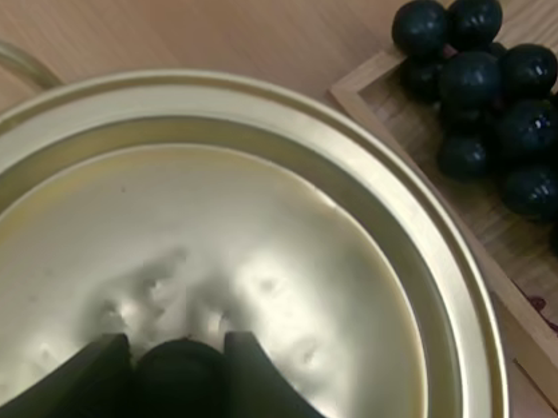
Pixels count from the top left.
The black knob located at (178, 401) is at a depth of 0.110 m.
Taking depth into account, the surface at (193, 303) and the black knob located at (178, 401) are 0.030 m apart.
Ranking the surface at (336, 54) and the surface at (193, 303) by depth, the farther comes out as the surface at (336, 54).
In this image, the depth of the surface at (22, 298) is roughly 0.132 m.
The surface at (3, 179) lies at roughly 0.134 m from the camera.
